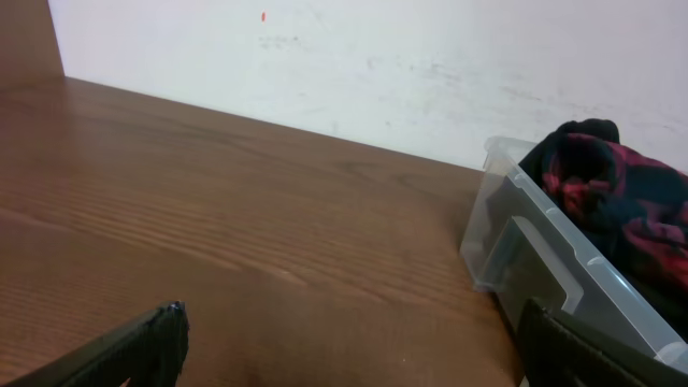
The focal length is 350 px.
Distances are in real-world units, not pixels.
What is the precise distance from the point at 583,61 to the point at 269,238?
1.732 ft

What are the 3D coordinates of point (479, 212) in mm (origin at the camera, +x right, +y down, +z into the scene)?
(140, 19, 367)

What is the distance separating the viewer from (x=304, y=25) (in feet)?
1.755

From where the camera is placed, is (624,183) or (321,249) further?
(321,249)

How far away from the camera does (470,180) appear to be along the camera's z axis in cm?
58.3

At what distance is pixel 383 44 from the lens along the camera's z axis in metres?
0.538

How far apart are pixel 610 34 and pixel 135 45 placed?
737 mm

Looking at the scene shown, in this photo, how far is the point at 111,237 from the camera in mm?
322

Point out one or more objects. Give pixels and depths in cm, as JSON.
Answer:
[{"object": "white wall", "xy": [375, 65], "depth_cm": 55.4}]

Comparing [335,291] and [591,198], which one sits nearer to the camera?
[591,198]

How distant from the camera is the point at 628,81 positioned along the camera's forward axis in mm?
531

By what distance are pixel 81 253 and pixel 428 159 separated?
503 millimetres

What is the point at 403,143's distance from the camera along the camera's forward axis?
0.615 metres

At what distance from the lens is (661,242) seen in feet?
0.711

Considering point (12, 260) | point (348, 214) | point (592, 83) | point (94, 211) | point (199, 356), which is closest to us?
point (199, 356)

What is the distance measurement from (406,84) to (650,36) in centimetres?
35.1

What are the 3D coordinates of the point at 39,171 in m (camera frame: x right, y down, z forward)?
(-0.339, -0.025, 0.380)

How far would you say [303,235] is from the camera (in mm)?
378
